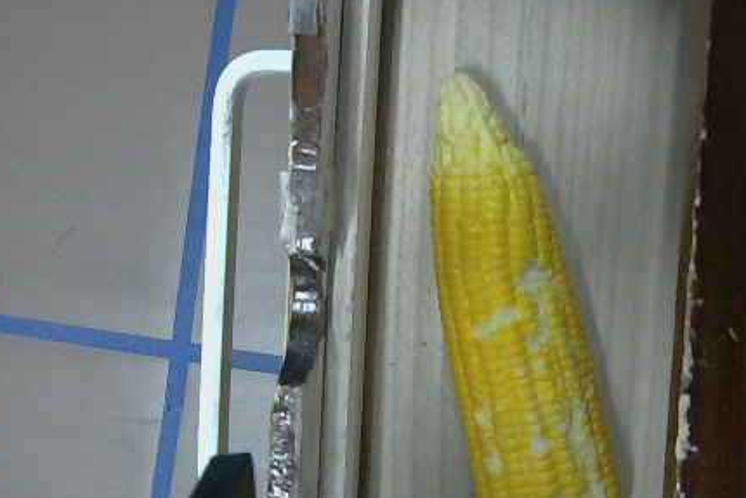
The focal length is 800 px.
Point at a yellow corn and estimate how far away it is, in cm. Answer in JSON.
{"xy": [521, 361], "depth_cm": 26.8}
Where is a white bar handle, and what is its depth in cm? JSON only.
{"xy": [250, 66], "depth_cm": 30.5}
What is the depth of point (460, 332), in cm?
27.4
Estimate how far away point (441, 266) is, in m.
0.278
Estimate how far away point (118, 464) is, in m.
0.442
